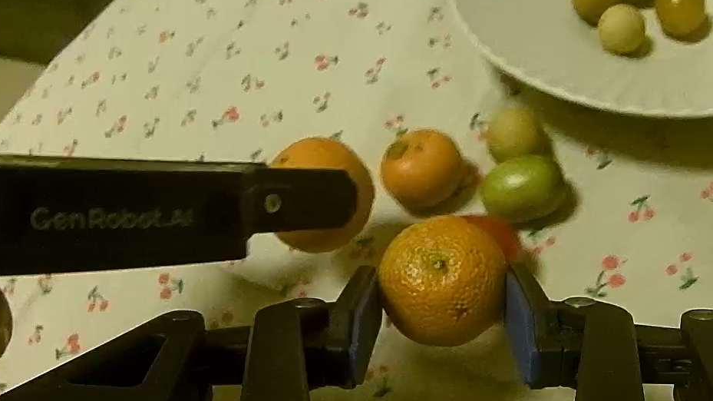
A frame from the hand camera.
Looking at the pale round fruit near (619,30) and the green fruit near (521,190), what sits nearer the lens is the green fruit.
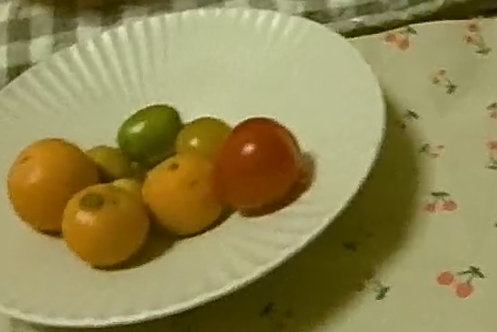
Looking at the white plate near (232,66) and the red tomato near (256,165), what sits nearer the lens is the red tomato.
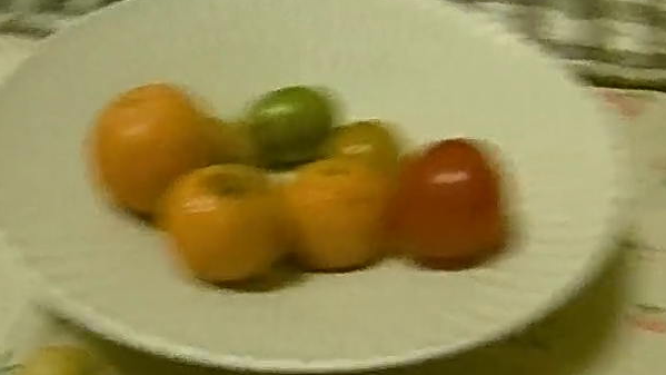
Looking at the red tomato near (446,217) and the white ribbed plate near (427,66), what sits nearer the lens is the red tomato.
